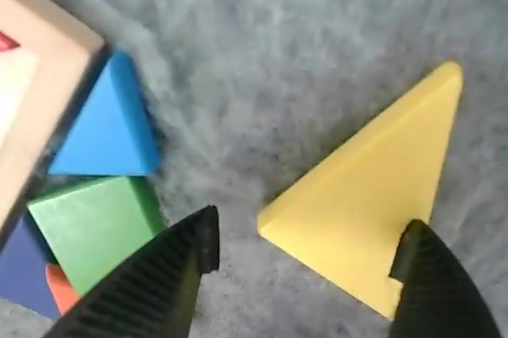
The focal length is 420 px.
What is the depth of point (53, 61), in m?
0.10
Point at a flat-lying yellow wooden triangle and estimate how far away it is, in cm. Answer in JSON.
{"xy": [372, 202], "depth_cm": 11.3}
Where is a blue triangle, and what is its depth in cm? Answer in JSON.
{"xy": [105, 128], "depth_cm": 10.9}
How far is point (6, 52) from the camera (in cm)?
10.1
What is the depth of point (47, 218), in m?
0.13
